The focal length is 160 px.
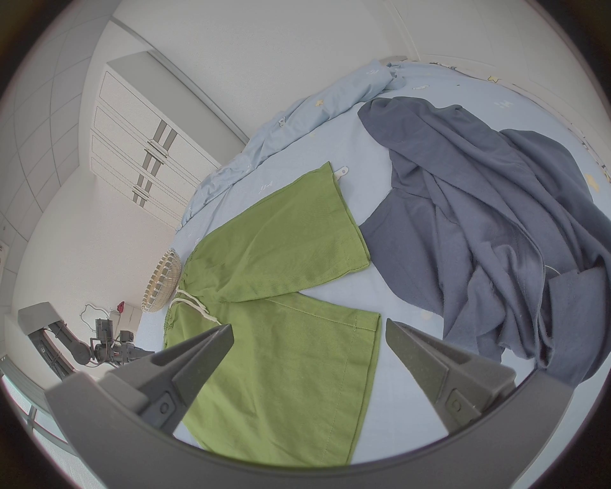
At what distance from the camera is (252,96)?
1.120m

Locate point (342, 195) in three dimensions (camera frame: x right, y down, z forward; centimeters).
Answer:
(5.8, -7.7, 24.7)

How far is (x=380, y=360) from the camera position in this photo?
0.117 metres

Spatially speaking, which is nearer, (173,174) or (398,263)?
(398,263)

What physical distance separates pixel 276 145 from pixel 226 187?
0.340 meters

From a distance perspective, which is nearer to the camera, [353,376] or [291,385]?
[353,376]

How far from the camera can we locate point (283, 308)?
197 mm

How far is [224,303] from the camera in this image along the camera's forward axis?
0.269 metres

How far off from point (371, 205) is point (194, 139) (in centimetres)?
147.7

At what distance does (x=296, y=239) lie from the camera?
22.8 cm

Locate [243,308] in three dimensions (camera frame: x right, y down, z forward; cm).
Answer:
(-9.3, 9.5, 23.2)

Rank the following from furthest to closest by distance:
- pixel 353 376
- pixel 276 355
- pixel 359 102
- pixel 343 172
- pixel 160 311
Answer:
pixel 160 311, pixel 359 102, pixel 343 172, pixel 276 355, pixel 353 376

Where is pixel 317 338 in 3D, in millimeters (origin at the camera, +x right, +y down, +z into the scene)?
(13, 96, 155)

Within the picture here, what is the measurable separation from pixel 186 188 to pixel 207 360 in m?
1.895

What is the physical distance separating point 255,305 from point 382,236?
0.192 m

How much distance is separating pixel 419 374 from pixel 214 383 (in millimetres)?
273

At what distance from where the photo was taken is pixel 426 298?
0.110 m

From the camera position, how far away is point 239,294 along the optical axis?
229mm

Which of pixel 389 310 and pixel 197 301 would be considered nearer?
pixel 389 310

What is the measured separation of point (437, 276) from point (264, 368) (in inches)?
7.93

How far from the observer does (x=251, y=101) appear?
3.802 ft

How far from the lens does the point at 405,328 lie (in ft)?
0.240

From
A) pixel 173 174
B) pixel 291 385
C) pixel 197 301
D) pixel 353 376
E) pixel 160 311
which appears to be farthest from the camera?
pixel 173 174
